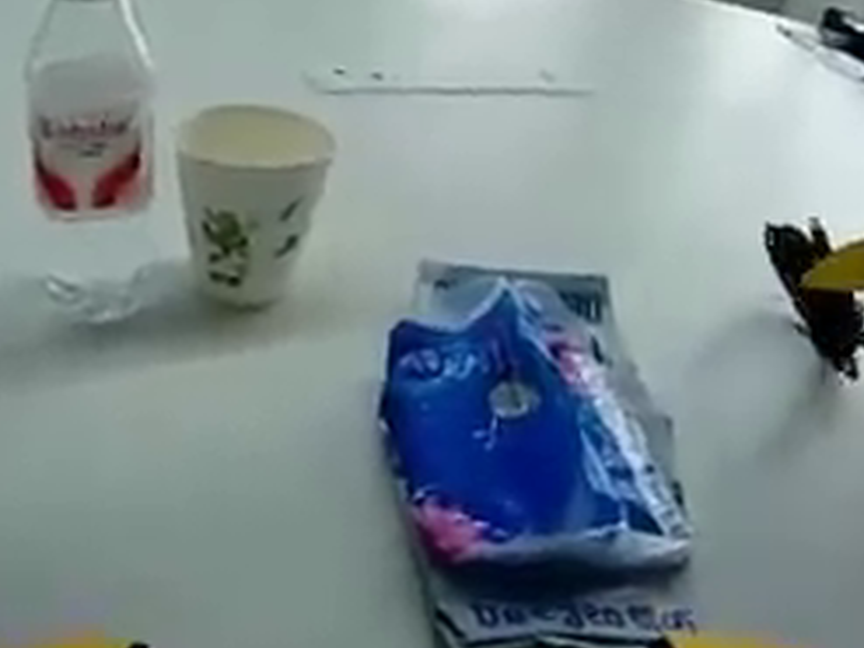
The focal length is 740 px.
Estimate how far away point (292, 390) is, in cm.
31.8
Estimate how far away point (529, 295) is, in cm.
32.1
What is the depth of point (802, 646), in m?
0.254
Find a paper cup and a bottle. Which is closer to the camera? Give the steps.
Paper cup: pixel (250, 180), depth ~ 30.3 cm
Bottle: pixel (85, 57), depth ~ 24.9 cm
Comparison: 24.9 < 30.3
Closer: bottle
